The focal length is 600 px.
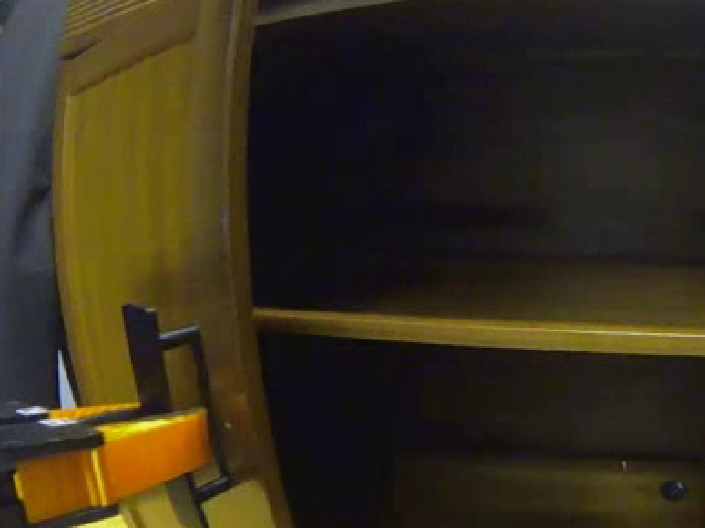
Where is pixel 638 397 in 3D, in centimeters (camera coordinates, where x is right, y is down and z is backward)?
(30.6, 16.7, -56.2)

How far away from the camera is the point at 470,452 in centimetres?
65.5

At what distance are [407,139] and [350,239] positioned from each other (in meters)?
0.141

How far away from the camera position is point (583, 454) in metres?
0.599

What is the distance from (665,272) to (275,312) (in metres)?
0.318

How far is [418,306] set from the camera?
36.4 cm

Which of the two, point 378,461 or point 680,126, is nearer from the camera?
point 680,126

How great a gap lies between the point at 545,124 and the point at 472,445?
16.76 inches

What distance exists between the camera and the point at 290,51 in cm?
42.8

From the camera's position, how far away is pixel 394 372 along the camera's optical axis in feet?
2.234

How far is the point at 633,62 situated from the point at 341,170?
0.339m

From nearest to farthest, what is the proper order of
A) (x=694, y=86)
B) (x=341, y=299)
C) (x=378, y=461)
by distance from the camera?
(x=341, y=299) < (x=694, y=86) < (x=378, y=461)

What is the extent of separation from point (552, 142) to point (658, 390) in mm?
326

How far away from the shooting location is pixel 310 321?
35.1 centimetres

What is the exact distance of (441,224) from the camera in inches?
24.46

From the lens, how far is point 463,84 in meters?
0.590

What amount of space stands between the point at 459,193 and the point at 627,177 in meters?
0.177

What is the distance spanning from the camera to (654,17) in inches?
12.15

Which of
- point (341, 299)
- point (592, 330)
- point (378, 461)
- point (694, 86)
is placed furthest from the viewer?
point (378, 461)

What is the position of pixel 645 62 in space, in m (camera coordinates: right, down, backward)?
(0.277, -0.239, -0.501)

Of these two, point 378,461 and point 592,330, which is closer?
point 592,330

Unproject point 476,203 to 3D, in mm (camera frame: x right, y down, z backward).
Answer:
(129, -74, -603)
